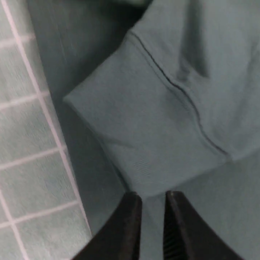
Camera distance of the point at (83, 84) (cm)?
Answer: 20.5
